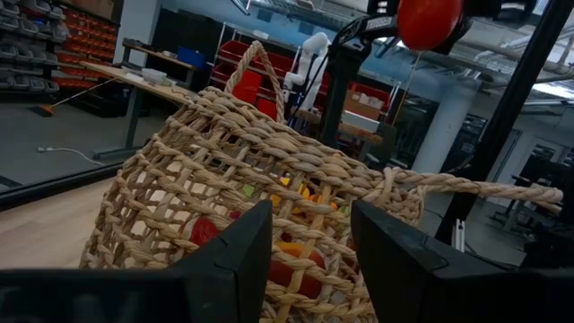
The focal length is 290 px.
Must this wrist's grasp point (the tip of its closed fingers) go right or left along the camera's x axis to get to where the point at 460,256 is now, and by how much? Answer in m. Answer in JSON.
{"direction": "right", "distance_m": 0.029}

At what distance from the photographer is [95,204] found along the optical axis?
0.458 metres

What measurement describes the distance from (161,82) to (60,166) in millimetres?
1076

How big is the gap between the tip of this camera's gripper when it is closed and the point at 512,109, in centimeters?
72.4

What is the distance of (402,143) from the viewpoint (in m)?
4.499

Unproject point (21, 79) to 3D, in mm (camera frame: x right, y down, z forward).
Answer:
(-3064, -965, 3282)

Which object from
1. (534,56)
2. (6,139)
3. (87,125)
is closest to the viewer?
(534,56)

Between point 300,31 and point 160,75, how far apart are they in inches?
98.28

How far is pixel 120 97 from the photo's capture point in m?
3.642

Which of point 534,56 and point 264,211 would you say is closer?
point 264,211

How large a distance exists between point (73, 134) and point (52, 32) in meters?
1.409

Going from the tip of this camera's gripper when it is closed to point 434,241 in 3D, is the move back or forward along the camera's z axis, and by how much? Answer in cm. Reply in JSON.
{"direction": "back", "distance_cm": 3.8}

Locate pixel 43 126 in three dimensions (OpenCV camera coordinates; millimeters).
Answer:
(-2462, -379, 2874)

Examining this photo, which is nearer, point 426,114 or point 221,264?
point 221,264

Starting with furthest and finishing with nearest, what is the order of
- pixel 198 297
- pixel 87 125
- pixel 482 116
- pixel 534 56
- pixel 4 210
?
1. pixel 482 116
2. pixel 87 125
3. pixel 534 56
4. pixel 4 210
5. pixel 198 297

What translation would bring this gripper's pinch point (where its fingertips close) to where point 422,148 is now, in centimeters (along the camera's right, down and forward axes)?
(205.2, -25.7, 435.9)

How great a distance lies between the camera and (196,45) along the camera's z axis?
4324 millimetres

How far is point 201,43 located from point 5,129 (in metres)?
2.603

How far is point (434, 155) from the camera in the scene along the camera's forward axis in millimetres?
4437

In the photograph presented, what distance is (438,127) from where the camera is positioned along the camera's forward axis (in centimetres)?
441.9

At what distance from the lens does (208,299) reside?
4.1cm

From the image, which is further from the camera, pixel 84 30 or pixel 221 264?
pixel 84 30

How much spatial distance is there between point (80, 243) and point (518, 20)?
23.29 inches

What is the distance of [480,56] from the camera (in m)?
4.147

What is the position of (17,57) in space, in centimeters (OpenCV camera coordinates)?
(-298.2, -116.3, 315.7)

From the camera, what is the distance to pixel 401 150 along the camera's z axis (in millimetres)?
4513

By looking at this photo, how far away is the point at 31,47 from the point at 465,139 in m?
5.817
